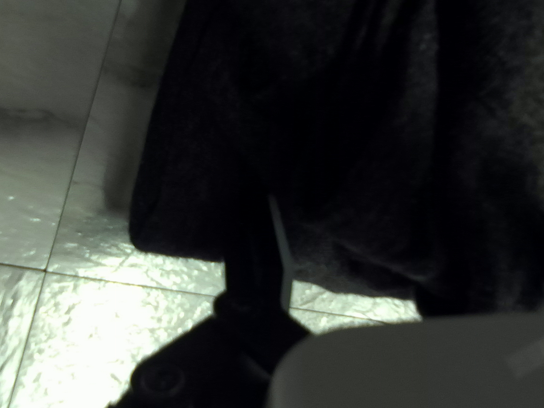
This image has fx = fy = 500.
How far into the scene is the spot at x=264, y=164, counting from the camera?
13.6 cm
Give me the range from the camera to the spot at x=148, y=42.
14.1 cm
Not the pixel distance, the real one: how far is the spot at x=148, y=42 from the spot at x=321, y=43?
4.9 cm
Distance between the spot at x=53, y=354 and the spot at x=398, y=242 please
10.3 cm
